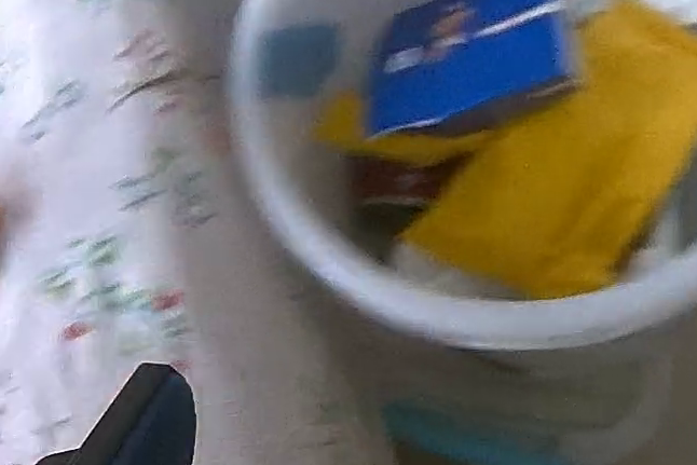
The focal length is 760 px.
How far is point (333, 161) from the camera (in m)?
0.25
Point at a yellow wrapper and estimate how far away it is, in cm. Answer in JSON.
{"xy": [548, 210], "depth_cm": 24.8}
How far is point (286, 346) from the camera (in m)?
0.19
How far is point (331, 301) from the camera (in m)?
0.21
